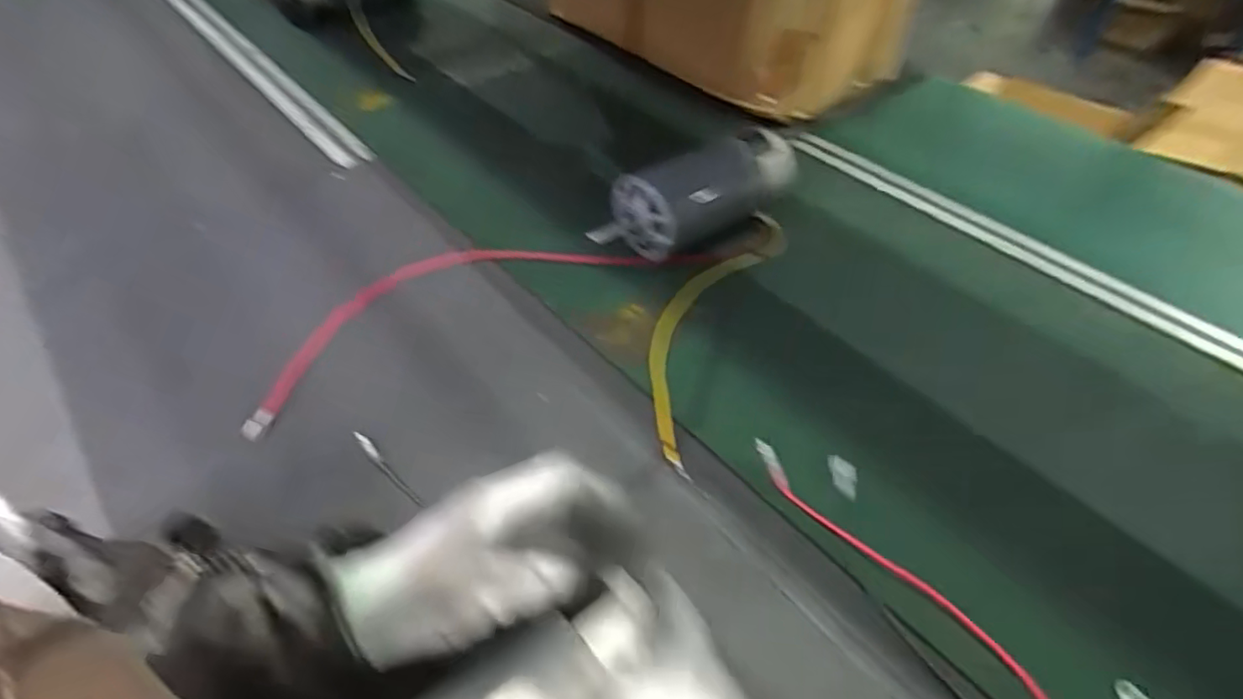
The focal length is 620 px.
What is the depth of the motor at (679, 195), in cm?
60.7
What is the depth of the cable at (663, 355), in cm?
52.3
